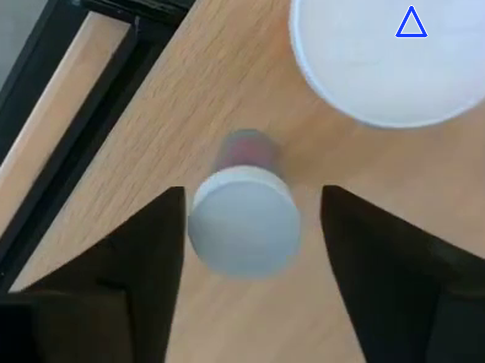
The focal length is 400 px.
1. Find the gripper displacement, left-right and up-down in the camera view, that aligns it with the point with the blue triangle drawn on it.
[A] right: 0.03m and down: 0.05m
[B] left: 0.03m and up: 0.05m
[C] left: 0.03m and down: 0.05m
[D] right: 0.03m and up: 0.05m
[D]
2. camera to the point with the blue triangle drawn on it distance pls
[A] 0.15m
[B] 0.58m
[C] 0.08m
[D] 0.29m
[C]
